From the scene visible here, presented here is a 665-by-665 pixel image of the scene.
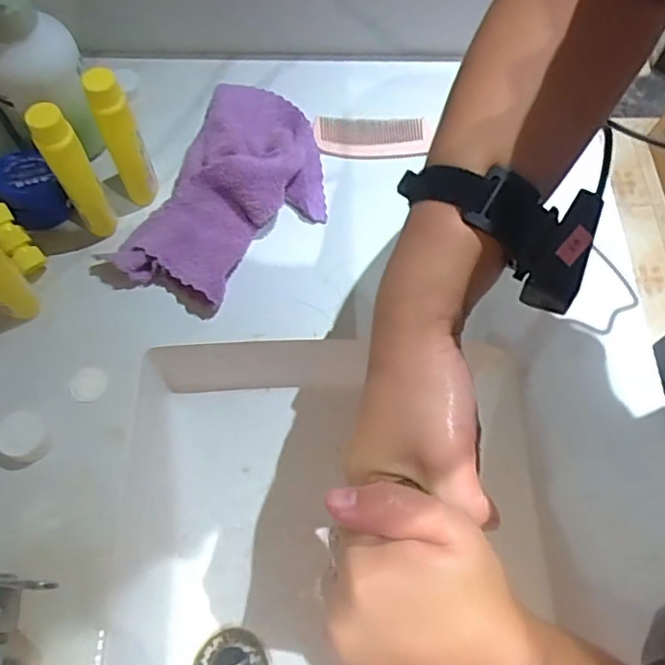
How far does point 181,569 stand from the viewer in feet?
1.827

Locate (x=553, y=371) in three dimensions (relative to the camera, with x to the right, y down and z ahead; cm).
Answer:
(18.7, 3.3, 50.1)

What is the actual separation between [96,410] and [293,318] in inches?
7.12

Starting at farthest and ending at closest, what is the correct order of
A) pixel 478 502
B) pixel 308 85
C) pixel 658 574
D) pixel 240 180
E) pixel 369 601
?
pixel 308 85 → pixel 240 180 → pixel 658 574 → pixel 478 502 → pixel 369 601

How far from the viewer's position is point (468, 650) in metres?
0.258

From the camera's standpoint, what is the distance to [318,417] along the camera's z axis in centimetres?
57.3

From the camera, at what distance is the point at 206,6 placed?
0.607 metres

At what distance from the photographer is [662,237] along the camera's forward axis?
1.471 m

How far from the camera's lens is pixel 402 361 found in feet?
1.096

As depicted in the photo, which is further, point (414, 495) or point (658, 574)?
point (658, 574)

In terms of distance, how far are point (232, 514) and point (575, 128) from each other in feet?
1.434

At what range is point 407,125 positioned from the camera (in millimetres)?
614

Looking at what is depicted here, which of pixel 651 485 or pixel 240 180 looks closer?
pixel 651 485

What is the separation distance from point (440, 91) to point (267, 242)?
0.831 feet

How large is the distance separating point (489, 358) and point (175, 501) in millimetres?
322

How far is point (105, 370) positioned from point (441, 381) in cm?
30.9

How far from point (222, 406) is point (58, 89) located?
0.312 m

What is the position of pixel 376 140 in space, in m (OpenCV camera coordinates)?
(0.045, -0.197, 0.606)

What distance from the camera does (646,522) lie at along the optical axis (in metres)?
0.457

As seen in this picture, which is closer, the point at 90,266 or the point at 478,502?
the point at 478,502

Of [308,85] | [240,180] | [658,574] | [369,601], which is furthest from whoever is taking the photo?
[308,85]

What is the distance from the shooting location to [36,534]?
0.441 meters

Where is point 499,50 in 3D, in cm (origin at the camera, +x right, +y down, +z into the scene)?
(9.2, -15.6, 32.6)
